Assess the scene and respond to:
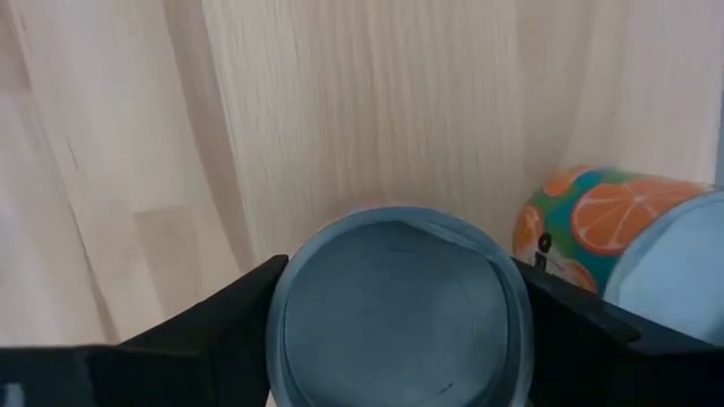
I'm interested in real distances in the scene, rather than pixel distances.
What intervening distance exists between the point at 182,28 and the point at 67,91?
0.101 meters

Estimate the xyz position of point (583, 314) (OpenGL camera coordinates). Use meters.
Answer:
(0.042, -0.021, -0.069)

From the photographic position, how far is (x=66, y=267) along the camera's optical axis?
0.307m

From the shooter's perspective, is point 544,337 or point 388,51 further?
point 388,51

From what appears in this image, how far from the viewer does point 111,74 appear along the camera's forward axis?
0.277 m

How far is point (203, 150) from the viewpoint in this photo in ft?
0.956

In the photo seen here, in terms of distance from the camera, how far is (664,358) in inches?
2.07

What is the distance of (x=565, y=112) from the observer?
147mm

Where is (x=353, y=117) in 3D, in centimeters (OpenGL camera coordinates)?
(-0.3, 3.5, -14.5)

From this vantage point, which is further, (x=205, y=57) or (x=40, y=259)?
(x=40, y=259)

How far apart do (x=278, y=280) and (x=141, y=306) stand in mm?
292

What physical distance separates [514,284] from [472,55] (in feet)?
0.305

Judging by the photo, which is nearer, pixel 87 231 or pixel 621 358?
pixel 621 358

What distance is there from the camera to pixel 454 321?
0.093 metres

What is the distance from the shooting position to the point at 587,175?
13.9 cm

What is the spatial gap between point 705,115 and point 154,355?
0.670 feet

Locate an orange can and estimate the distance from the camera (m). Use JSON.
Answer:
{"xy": [588, 227], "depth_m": 0.116}

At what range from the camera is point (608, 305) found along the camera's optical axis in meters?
0.073
